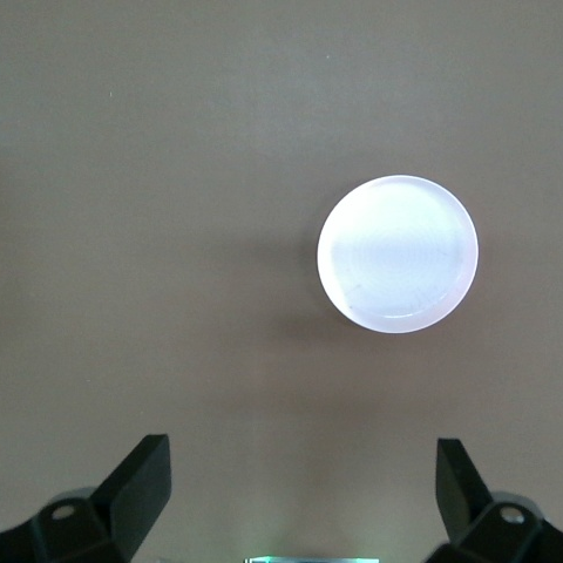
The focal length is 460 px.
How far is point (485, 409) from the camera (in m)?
0.595
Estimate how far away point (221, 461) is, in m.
0.612
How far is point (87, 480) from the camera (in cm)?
61.8
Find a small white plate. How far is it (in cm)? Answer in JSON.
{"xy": [398, 241], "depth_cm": 53.6}
